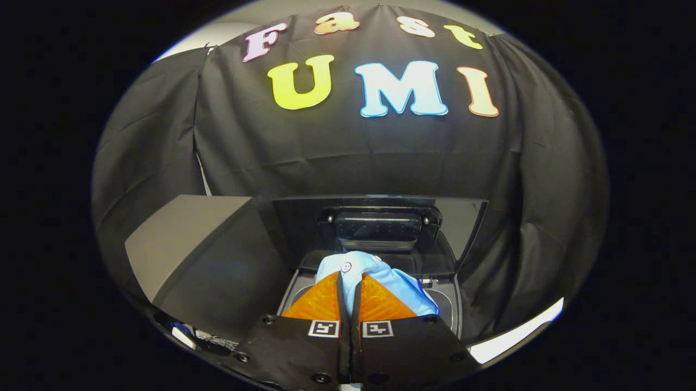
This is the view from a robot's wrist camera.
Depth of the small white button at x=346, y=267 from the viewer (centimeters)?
13.4
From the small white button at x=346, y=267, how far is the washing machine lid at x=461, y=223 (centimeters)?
24.3
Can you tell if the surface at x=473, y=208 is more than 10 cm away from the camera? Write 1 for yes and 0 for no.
1
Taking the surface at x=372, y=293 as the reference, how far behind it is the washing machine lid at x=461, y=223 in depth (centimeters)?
17.3
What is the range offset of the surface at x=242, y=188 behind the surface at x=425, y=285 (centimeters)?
49.3
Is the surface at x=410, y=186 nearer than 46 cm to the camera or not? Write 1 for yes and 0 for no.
0
